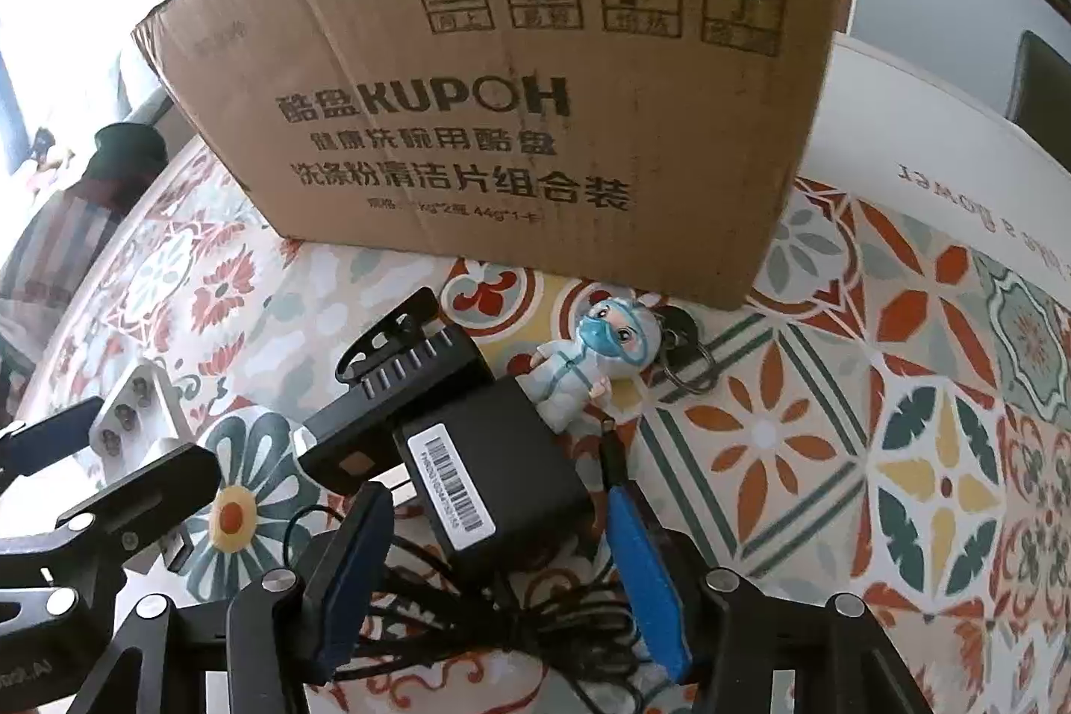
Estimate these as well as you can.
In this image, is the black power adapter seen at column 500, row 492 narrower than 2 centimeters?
No
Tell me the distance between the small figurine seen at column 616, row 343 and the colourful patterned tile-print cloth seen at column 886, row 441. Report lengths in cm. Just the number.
11.5
